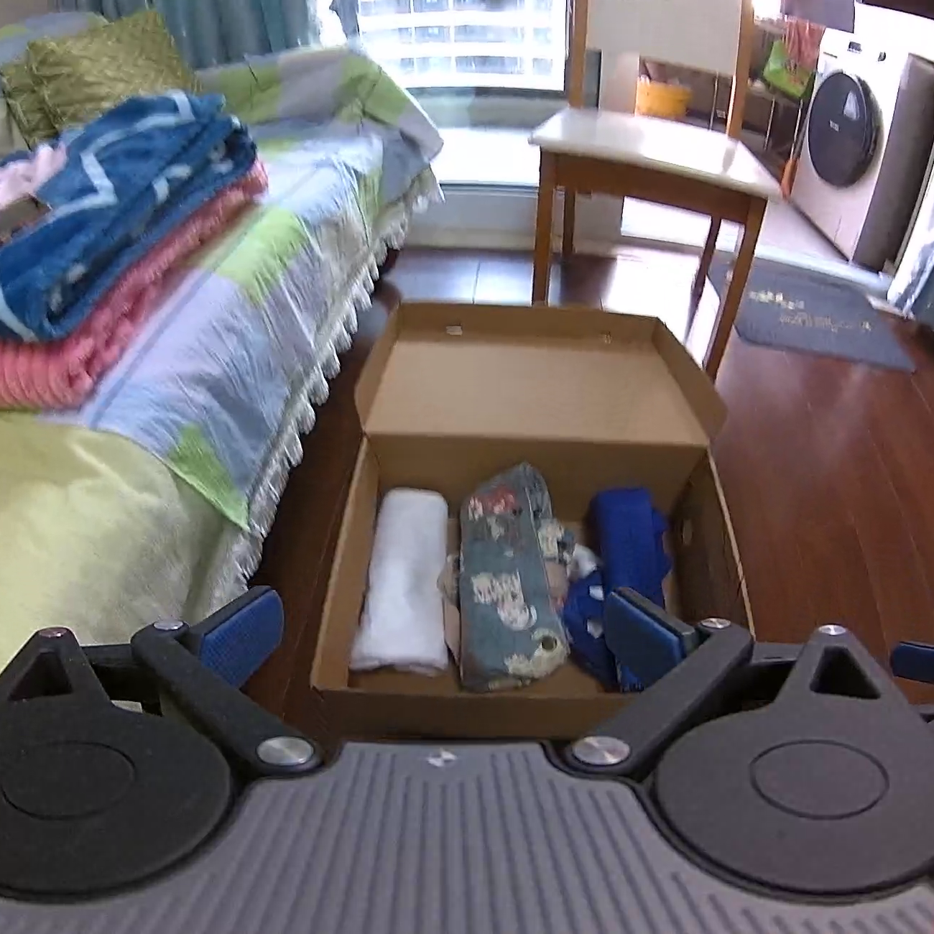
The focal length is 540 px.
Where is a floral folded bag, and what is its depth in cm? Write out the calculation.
Pixel: (509, 575)
Endpoints: (457, 580), (547, 575)
Apparent size = sqrt((547 - 457)^2 + (580 - 575)^2) = 90 px
Real size ≈ 7.8 cm
Distance = focal length * real size / apparent size = 540 * 7.8 / 90 = 46.8 cm
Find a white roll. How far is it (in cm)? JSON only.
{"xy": [404, 581], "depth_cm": 46.7}
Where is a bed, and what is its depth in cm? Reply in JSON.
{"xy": [14, 517], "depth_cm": 27.6}
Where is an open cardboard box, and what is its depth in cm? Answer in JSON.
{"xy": [343, 575], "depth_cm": 41.0}
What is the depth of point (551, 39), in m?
2.233
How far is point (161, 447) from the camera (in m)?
0.370
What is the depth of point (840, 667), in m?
0.072
